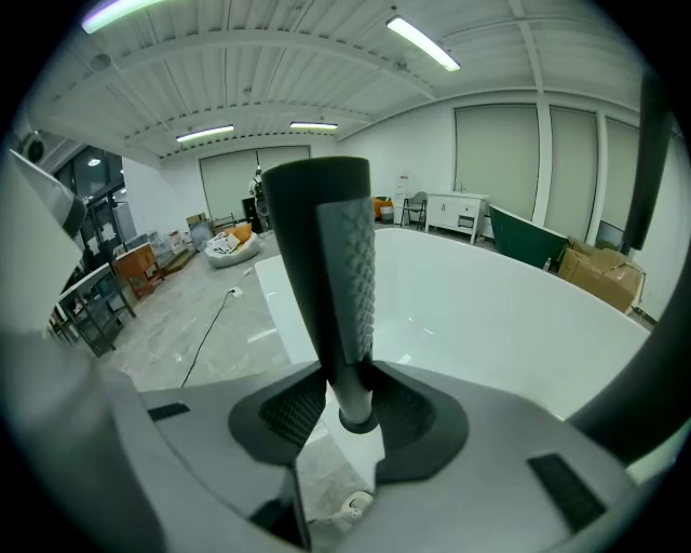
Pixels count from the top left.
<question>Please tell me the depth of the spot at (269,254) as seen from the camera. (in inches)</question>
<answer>Estimated at 97.6 inches.</answer>
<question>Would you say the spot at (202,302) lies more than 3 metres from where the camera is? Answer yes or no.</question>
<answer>No</answer>
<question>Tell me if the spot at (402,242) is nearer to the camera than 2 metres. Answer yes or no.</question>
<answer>Yes</answer>
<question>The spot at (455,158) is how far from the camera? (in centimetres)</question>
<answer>Around 241.1 centimetres.</answer>
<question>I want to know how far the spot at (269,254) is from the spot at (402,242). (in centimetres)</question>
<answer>230.6 centimetres</answer>
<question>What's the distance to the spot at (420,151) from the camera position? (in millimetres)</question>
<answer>2896 millimetres from the camera.</answer>
